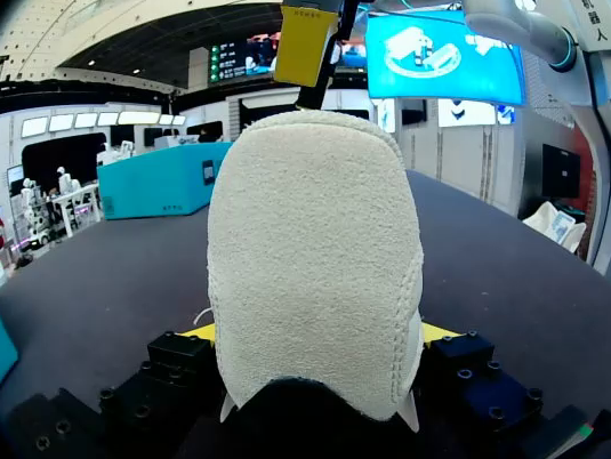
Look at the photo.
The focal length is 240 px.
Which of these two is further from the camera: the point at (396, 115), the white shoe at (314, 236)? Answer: The point at (396, 115) is further.
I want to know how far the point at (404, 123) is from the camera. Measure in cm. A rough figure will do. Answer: About 470cm.
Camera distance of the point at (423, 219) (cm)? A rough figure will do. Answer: About 35cm from the camera.
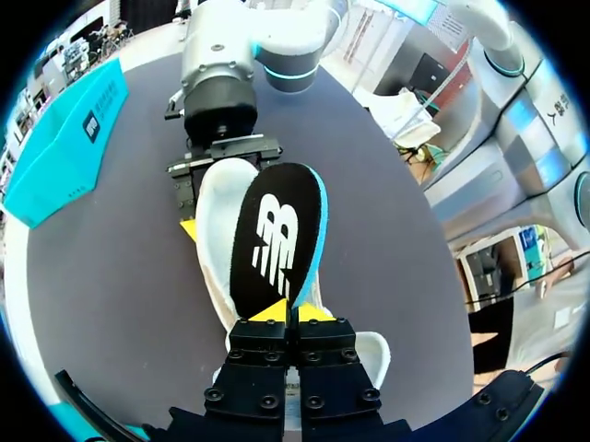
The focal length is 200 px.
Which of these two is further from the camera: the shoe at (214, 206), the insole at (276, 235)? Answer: The shoe is further.
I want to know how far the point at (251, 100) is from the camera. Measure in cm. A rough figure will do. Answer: About 14cm.
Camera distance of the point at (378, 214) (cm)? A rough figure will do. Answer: About 31cm from the camera.
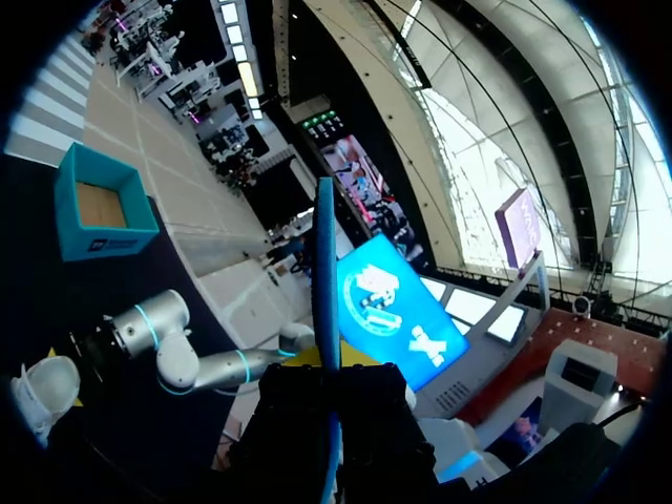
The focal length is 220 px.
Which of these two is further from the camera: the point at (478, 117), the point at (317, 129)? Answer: The point at (317, 129) is further.
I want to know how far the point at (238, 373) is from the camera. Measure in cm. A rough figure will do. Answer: About 48cm.
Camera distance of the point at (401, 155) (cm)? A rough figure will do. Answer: About 617cm from the camera.
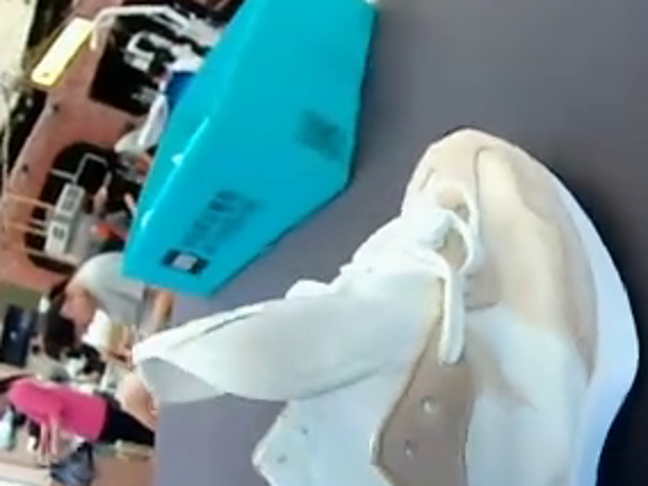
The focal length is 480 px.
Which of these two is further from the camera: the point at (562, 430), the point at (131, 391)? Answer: The point at (131, 391) is further.
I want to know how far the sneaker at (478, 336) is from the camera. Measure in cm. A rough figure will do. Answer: About 15cm.
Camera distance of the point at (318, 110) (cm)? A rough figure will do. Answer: About 44cm from the camera.
